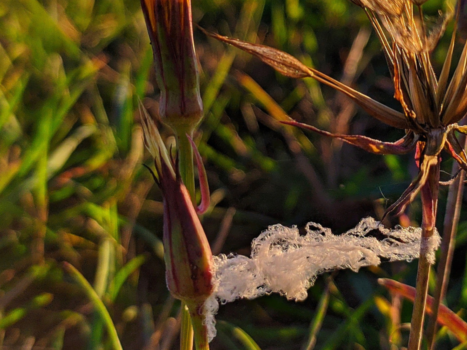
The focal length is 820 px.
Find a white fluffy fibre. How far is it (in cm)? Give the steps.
Location: (307, 259)
Edge pixels: (214, 283), (435, 230)
Size in the image = sqrt((435 - 214)**2 + (283 - 230)**2) = 227 px
Real size ~ 3.2 cm
Depth = focal length * real size / size in the image = 820 * 3.2 / 227 = 11.6 cm
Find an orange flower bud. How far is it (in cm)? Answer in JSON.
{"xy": [169, 20], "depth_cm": 11.4}
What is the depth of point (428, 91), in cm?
11.4
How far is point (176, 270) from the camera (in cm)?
11.1
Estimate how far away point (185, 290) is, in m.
0.111
